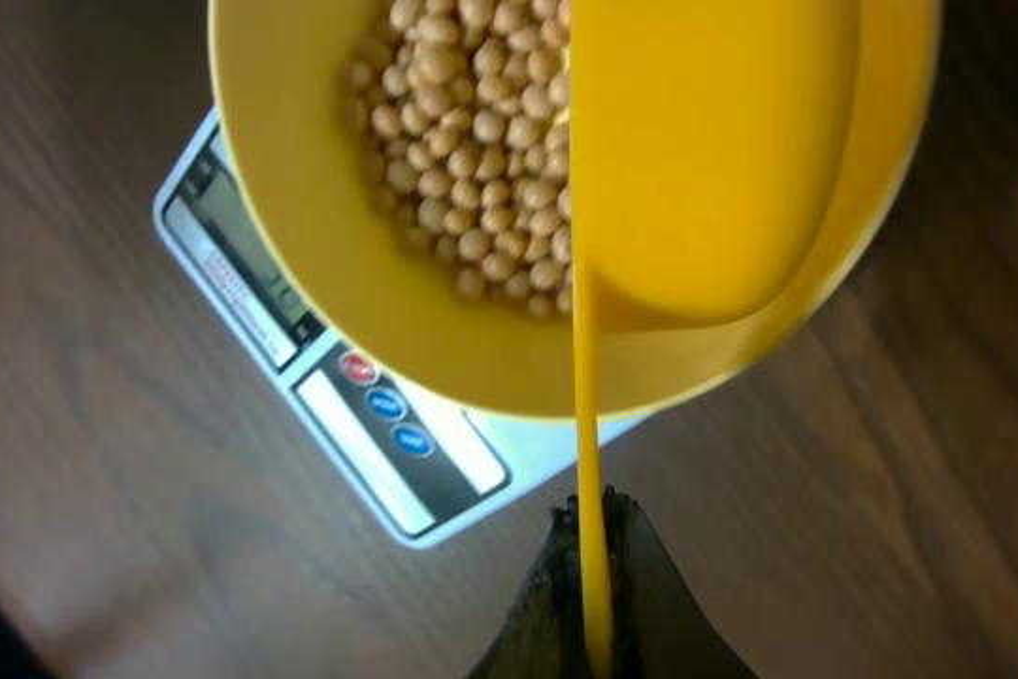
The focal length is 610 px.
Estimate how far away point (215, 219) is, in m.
0.199
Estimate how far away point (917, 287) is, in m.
0.167
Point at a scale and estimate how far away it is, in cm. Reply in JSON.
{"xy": [438, 461], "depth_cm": 19.7}
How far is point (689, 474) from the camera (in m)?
0.197
